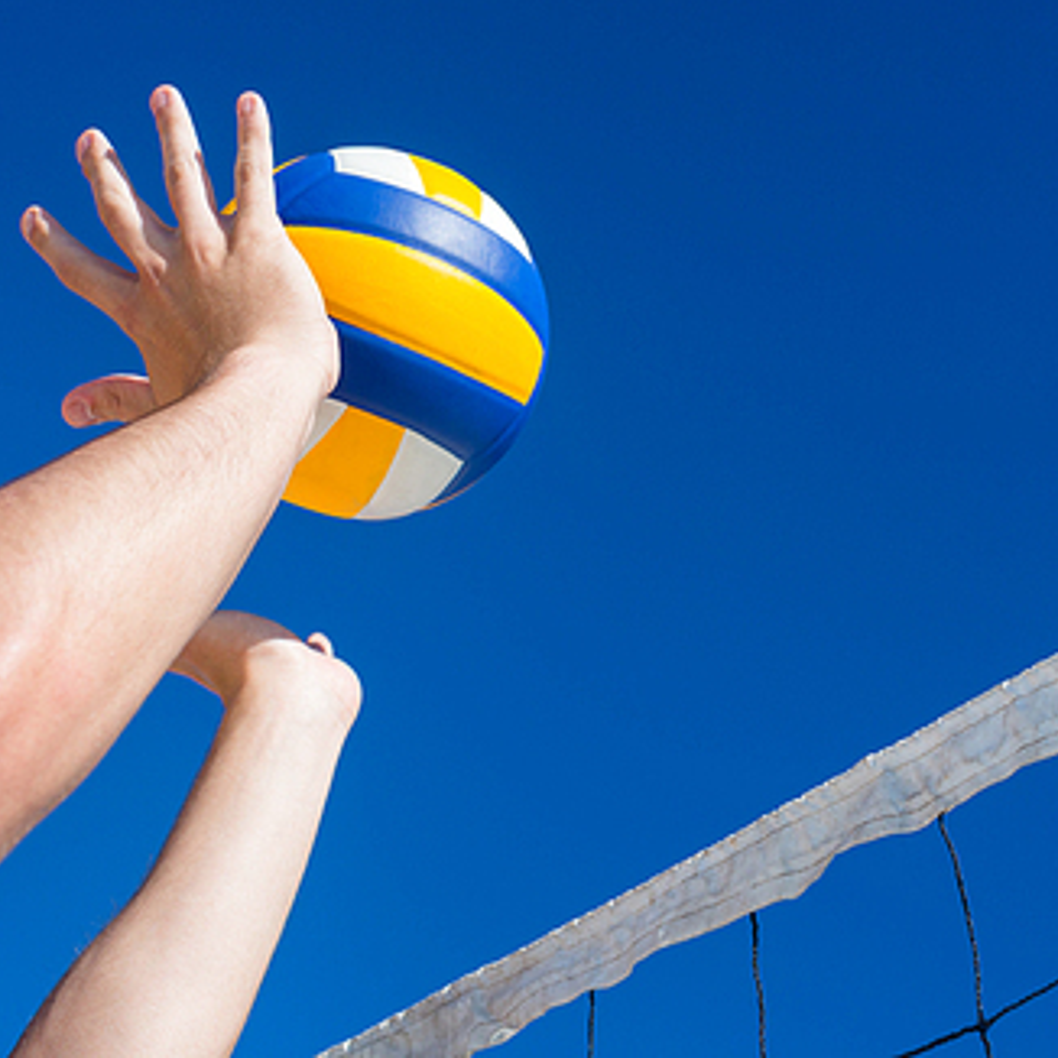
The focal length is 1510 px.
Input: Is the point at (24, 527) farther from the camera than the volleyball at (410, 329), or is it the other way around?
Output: The volleyball at (410, 329) is the farther one.
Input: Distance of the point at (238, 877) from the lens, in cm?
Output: I'd estimate 50.4 cm.
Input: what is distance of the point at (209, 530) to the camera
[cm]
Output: Its depth is about 33.6 cm.
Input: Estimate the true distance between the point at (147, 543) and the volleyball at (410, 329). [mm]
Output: About 510 mm.
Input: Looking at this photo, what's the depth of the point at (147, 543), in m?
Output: Depth: 0.316 m.
